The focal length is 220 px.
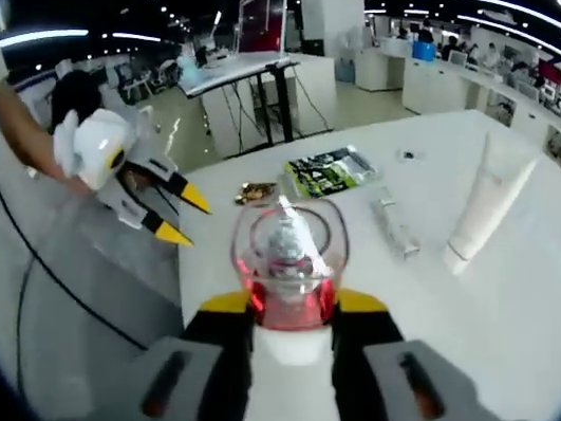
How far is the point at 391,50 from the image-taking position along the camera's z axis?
94.19 inches

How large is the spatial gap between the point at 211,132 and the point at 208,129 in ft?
3.146

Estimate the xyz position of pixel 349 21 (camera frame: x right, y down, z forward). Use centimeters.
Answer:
(130.0, -366.4, 300.2)

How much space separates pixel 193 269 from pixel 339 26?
472.7 cm

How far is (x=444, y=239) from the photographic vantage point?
25.5 centimetres

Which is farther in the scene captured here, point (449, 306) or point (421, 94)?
point (421, 94)

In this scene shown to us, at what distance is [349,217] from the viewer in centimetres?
31.6

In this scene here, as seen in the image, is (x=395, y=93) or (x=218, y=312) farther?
(x=395, y=93)

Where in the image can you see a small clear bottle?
(394,221)

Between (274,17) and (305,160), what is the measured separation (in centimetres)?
38.8

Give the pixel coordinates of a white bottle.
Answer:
[492,199]

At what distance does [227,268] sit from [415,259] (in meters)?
0.246

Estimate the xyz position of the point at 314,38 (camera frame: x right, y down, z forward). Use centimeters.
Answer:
(65.3, -351.4, 351.8)

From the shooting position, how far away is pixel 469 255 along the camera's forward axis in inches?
7.33

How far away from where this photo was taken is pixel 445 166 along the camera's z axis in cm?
37.0

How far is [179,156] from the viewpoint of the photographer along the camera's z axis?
2.278 m

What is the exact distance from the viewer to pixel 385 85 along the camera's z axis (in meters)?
3.109

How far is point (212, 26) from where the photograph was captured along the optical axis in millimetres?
3755

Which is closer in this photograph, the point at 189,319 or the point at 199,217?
the point at 189,319
